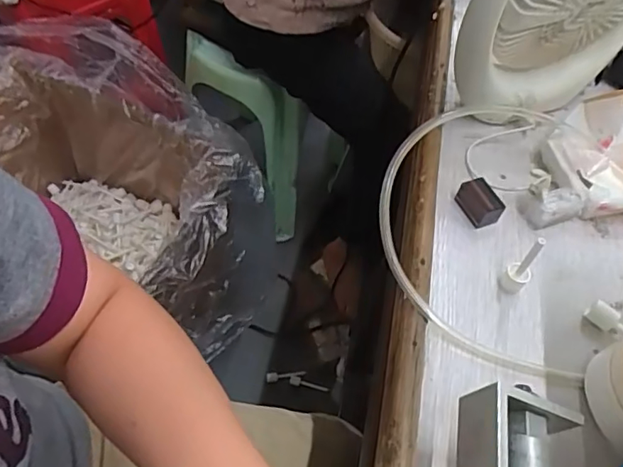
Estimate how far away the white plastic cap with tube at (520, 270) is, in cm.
43.3
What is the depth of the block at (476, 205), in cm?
49.7
